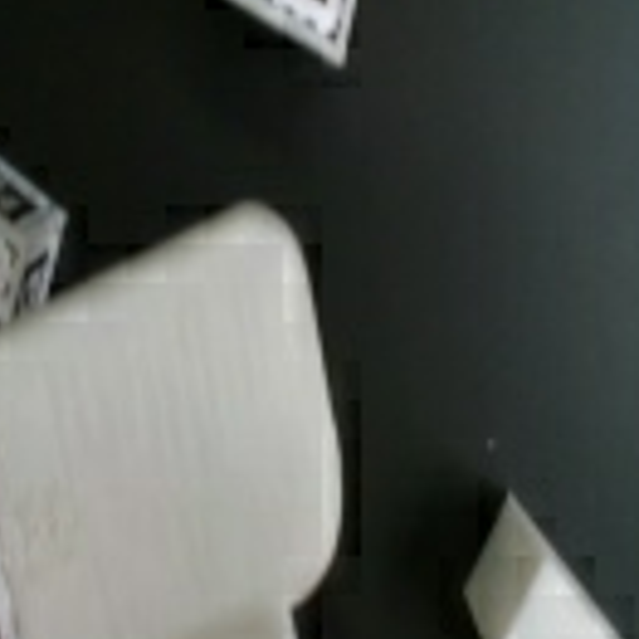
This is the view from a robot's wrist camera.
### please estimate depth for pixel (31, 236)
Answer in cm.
17.2cm

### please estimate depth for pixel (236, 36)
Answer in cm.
19.5cm

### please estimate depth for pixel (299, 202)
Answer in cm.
20.0cm

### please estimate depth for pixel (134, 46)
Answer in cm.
19.4cm

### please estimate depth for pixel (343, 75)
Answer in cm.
19.7cm

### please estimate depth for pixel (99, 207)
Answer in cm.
19.7cm

